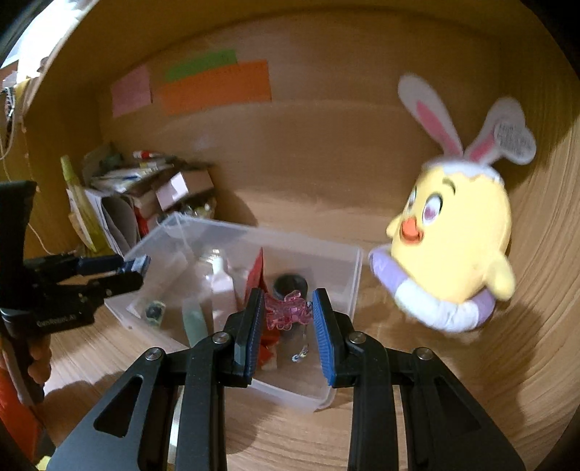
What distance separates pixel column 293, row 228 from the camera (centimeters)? The camera's distance to pixel column 293, row 228 comes out to 37.7 centimeters.
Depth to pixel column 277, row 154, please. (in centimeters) The depth of pixel column 277, row 154 is 31.2 centimeters.
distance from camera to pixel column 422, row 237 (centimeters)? Measured from the camera, pixel column 422, row 237 is 18.1 centimeters away.
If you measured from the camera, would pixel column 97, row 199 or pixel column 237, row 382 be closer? Of pixel column 237, row 382 and pixel column 97, row 199, the one nearer the lens is pixel column 237, row 382.
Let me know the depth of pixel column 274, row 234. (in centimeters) From the look of it, pixel column 274, row 234 is 24.9 centimeters from the camera.
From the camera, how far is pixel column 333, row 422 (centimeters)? From the viewpoint of this photo, pixel column 333, row 422 is 14.7 centimeters away.
